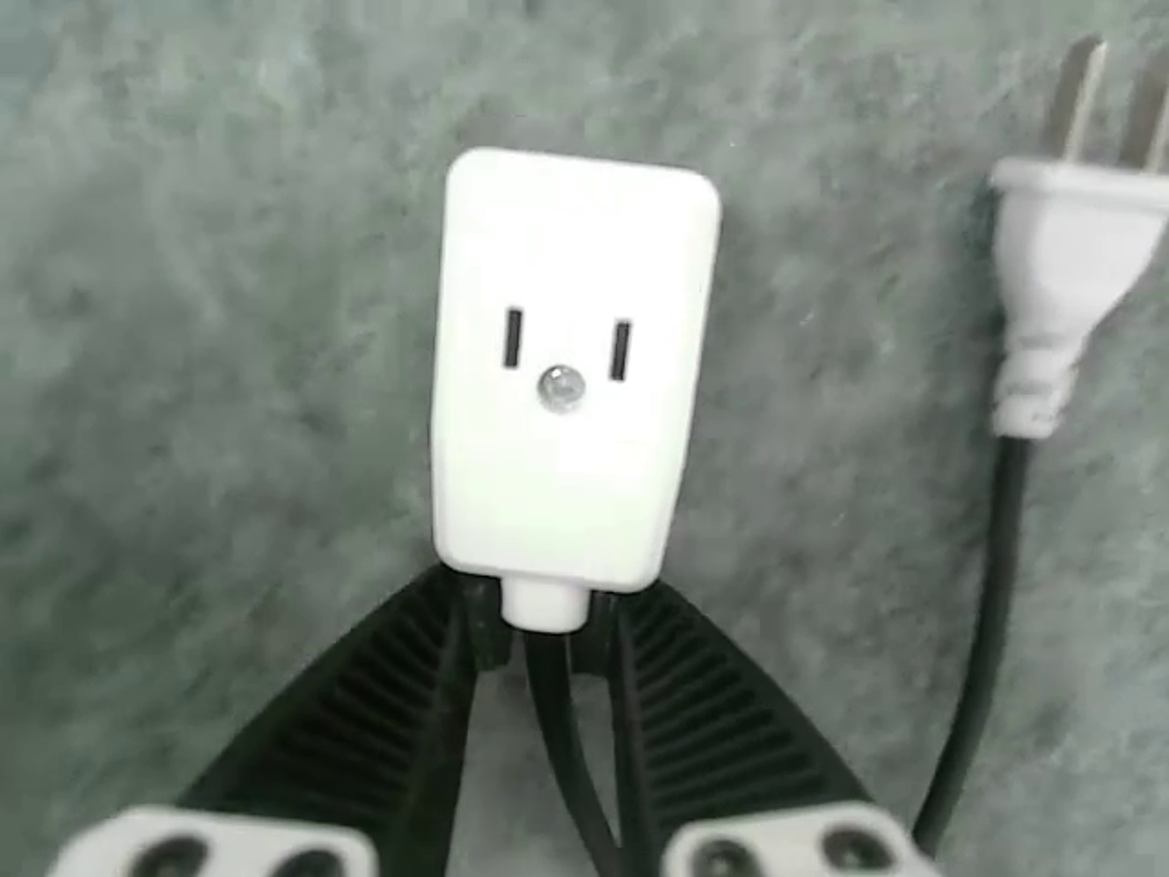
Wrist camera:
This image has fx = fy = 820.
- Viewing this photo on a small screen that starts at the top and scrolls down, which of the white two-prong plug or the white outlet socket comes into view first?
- The white two-prong plug.
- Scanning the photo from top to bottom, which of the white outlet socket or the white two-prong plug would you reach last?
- The white outlet socket.
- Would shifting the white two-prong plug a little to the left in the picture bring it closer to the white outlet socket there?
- Yes.
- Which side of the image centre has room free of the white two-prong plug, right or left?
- Left.
